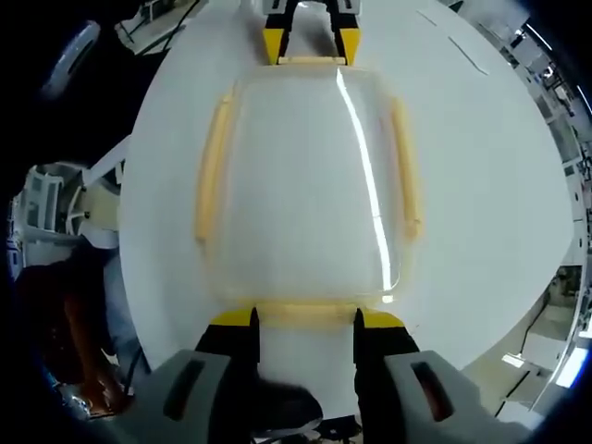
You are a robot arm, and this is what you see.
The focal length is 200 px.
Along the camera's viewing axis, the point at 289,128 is 134 millimeters out.
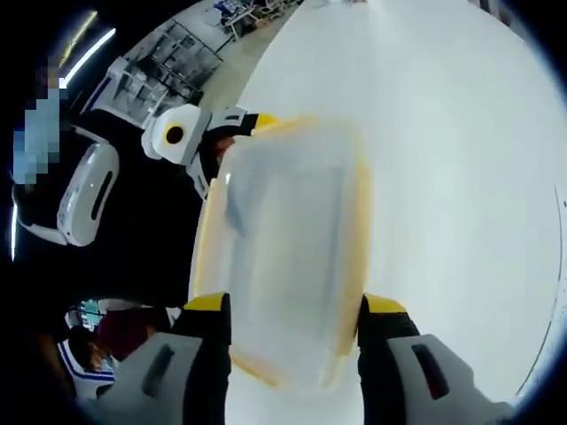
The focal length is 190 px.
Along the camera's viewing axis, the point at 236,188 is 271 millimeters out.
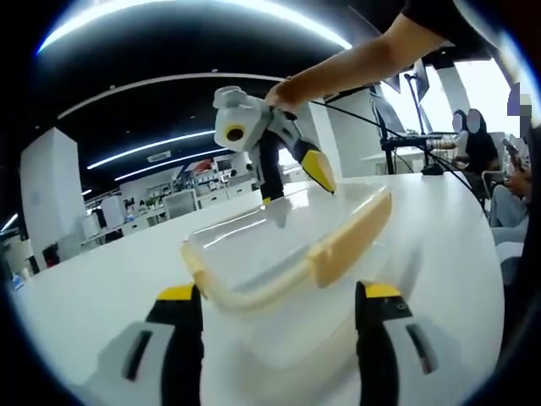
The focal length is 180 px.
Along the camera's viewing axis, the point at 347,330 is 100 millimeters out.
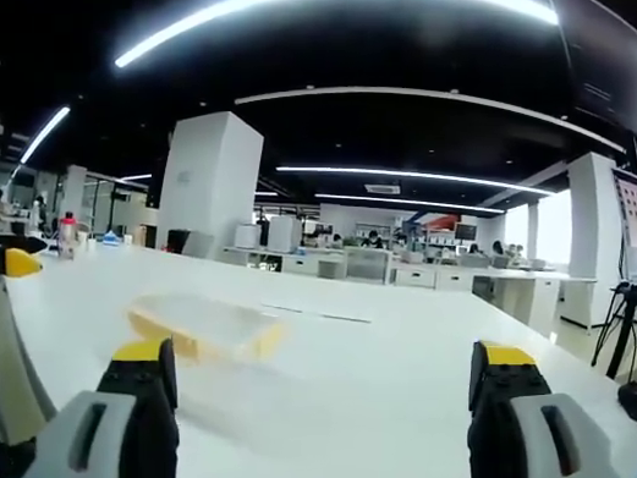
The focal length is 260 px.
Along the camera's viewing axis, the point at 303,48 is 2039 millimeters out.
